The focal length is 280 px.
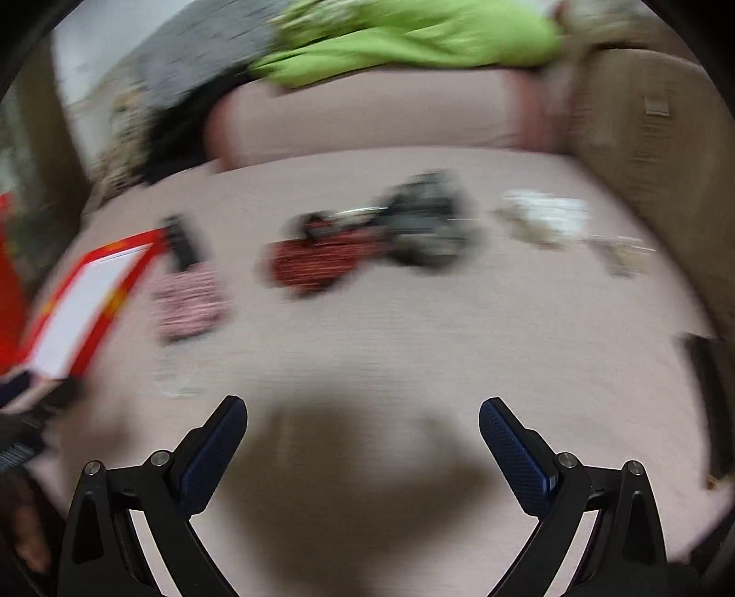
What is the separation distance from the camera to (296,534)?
0.383 feet

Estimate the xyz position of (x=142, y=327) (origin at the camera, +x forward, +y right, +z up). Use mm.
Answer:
(233, -235, -11)

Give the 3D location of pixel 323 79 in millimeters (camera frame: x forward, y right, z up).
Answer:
(432, -82, 496)

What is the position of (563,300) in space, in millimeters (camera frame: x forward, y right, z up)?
(196, 171, 14)

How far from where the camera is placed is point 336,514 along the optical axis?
12.4 centimetres

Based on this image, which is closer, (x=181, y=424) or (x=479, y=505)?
(x=479, y=505)

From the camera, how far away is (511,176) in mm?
351

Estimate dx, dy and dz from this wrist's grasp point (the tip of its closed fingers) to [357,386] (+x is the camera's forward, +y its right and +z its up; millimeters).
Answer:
(47, -5, -8)

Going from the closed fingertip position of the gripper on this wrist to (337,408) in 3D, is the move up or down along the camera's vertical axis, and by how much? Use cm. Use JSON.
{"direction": "down", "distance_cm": 2.0}

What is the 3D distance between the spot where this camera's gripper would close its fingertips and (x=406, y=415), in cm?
4.5

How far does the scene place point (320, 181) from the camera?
38.6 cm

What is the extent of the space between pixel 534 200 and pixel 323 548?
0.342m

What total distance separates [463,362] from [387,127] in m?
0.513

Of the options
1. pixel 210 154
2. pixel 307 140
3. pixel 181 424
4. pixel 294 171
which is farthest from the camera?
pixel 210 154

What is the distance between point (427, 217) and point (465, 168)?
24.3 cm

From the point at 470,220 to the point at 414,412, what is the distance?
220mm

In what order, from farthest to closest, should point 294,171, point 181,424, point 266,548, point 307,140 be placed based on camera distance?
point 307,140
point 294,171
point 181,424
point 266,548

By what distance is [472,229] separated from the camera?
0.270m

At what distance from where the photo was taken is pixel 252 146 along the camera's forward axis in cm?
52.0

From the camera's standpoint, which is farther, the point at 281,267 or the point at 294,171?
the point at 294,171

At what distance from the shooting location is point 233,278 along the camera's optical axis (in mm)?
264

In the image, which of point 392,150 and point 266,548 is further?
point 392,150

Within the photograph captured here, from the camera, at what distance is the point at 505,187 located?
12.84 inches

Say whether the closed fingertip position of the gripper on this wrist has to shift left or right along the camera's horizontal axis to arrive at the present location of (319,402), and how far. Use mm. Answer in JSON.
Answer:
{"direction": "left", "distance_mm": 28}

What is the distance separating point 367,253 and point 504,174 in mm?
295

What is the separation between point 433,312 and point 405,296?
0.027 meters

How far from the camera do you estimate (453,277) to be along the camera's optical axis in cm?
22.9
